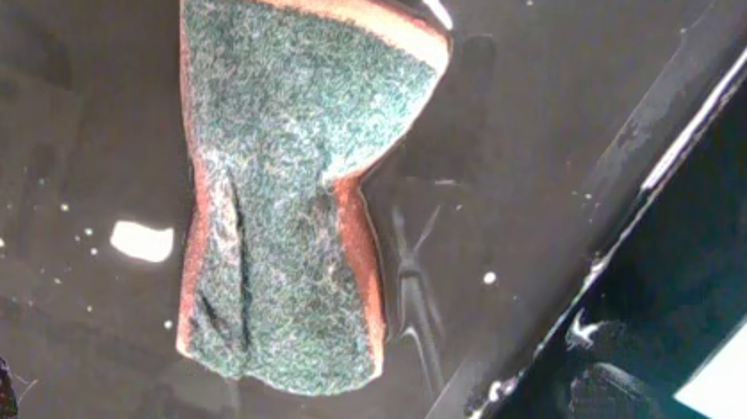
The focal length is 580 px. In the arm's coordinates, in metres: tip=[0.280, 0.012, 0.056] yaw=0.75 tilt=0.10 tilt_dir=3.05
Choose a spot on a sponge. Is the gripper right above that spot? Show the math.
Sponge: pixel (314, 65)
Going straight down, the gripper lands at: (302, 275)
Gap right in the picture ≈ 0.001 m
Gap up in the picture ≈ 0.047 m
Picture right, in the arm's axes = (cos(yaw), sin(yaw)) = (cos(0.75), sin(0.75)) = (0.732, 0.682)
Picture up, in the arm's axes = (-sin(yaw), cos(yaw)) = (-0.682, 0.732)
Move = gap right · picture right + gap up · picture up = 0.001 · (0.732, 0.682) + 0.047 · (-0.682, 0.732) = (-0.031, 0.035) m
New position = tip + move = (0.280, 0.012) + (-0.031, 0.035) = (0.249, 0.047) m
Length of the move = √((-0.031)² + 0.035²) = 0.047 m
Lined up (within 0.02 m)? 0.047 ≥ 0.02, so no
